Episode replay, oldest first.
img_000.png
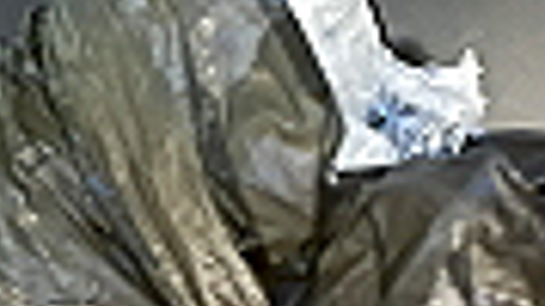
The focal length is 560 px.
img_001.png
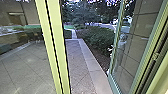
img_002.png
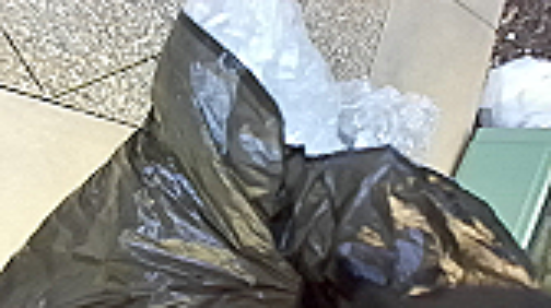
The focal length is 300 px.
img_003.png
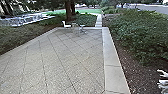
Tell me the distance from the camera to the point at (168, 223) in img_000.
4.9 inches
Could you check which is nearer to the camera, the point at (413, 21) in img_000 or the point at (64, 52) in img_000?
the point at (64, 52) in img_000
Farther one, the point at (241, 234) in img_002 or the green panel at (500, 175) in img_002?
the green panel at (500, 175) in img_002
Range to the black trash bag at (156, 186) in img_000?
5.0 inches
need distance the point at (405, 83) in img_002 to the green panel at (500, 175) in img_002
16.4 inches
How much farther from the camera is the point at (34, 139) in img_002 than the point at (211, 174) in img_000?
20.9 inches
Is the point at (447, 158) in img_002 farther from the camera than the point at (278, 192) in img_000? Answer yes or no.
yes
